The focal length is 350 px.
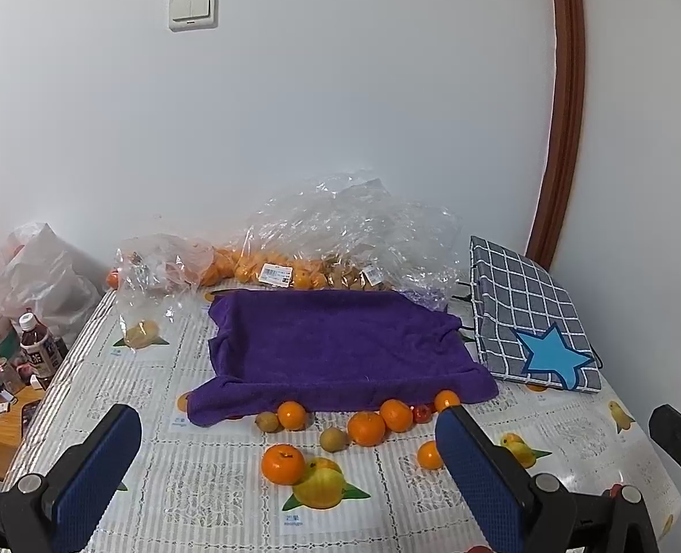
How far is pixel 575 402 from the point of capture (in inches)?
17.30

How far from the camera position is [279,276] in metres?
0.62

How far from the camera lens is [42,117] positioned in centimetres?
48.3

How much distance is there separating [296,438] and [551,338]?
46.7cm

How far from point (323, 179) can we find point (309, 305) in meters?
0.27

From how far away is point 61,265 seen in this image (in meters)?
0.52

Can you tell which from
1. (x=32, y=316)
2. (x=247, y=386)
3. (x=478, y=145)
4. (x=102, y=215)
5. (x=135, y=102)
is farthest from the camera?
(x=478, y=145)

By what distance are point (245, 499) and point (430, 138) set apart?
694mm

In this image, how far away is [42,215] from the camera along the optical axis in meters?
0.58

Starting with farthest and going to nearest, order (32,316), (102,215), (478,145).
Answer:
(478,145)
(102,215)
(32,316)

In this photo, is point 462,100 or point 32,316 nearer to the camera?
point 32,316

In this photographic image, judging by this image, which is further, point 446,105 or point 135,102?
point 446,105

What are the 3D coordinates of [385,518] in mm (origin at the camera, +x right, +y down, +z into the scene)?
(52, 229, 280)

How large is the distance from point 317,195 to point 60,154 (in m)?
0.55

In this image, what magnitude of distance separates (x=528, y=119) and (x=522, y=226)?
0.27 meters

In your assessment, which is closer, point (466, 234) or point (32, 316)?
point (32, 316)

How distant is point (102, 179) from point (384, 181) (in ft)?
1.91

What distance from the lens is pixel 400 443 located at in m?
0.37

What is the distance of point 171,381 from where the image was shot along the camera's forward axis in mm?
398

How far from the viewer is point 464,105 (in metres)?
0.65

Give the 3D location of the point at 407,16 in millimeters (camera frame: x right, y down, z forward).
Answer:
(151, -510, 547)

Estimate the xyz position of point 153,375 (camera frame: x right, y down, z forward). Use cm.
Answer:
(-24.3, 12.8, 40.2)

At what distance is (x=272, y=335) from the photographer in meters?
0.51
